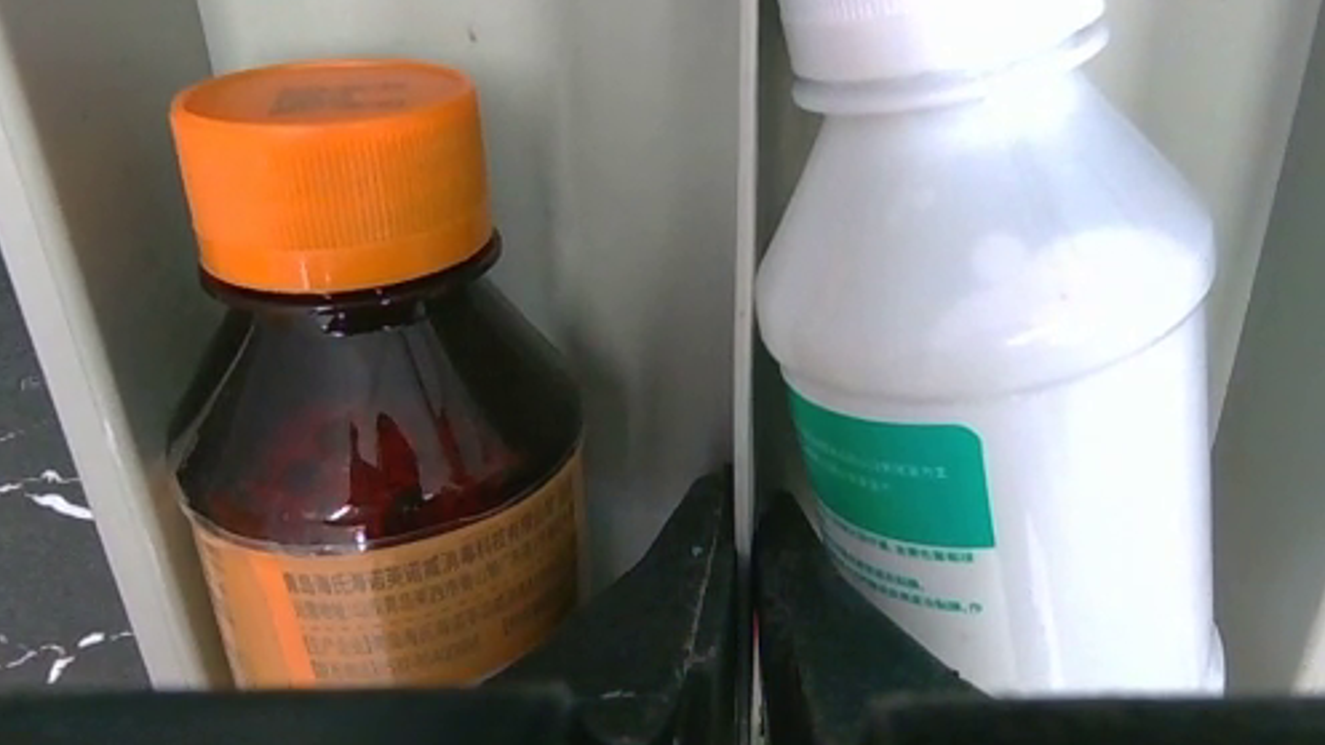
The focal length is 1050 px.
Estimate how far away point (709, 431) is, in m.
0.157
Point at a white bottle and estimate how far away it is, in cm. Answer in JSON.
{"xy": [984, 281], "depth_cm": 11.0}
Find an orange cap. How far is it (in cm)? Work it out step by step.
Position in the image: (332, 174)
Endpoints: (189, 194), (483, 155)
Size in pixels = sqrt((483 - 189)^2 + (194 - 155)^2) = 297 px
True size ≈ 2.8 cm
Distance from the camera = focal length * true size / size in pixels = 1050 * 2.8 / 297 = 9.9 cm
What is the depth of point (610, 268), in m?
0.144
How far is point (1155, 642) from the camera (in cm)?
13.1
